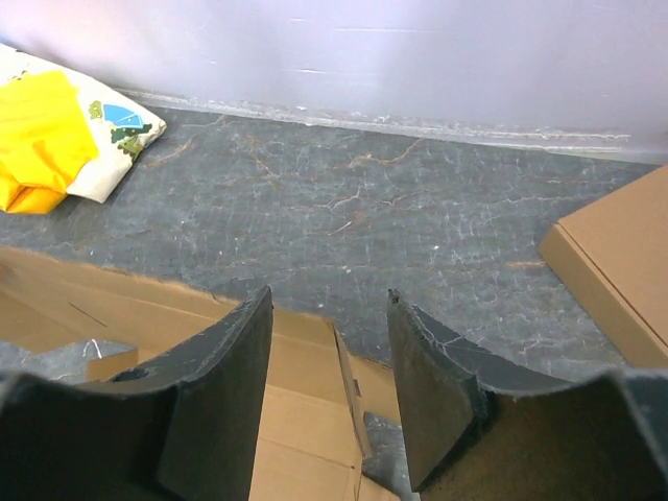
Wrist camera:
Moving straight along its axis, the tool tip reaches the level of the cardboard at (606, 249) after 16.0 cm.
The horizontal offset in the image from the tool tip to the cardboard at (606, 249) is 26.1 cm right.
